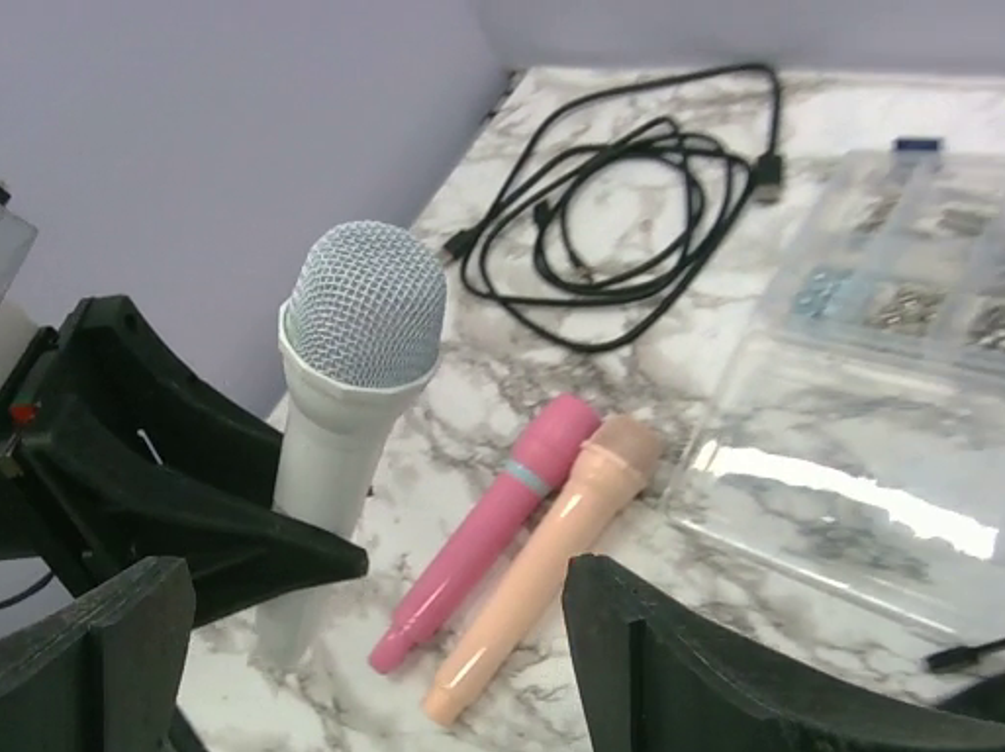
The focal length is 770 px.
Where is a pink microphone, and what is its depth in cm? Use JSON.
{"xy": [494, 525], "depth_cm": 52.5}
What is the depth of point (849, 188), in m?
0.53
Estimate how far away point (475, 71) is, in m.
0.81
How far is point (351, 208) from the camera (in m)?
0.78
